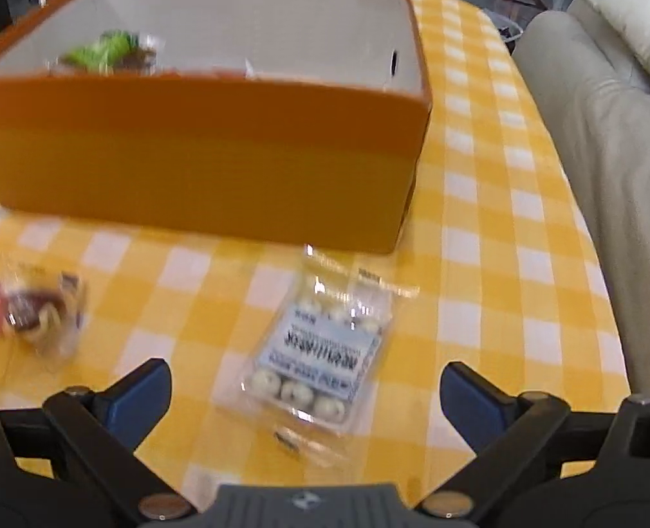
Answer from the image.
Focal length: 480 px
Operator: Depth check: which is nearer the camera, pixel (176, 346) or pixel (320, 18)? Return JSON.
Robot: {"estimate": "pixel (176, 346)"}
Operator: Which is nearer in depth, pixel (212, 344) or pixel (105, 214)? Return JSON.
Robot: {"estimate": "pixel (212, 344)"}
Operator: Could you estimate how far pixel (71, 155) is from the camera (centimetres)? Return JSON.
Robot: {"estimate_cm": 25.6}
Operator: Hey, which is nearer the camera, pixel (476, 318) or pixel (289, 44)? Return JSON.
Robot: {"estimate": "pixel (476, 318)"}
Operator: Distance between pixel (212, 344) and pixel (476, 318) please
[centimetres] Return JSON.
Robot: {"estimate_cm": 15.2}
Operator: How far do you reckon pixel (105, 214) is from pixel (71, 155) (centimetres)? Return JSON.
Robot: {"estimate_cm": 5.0}
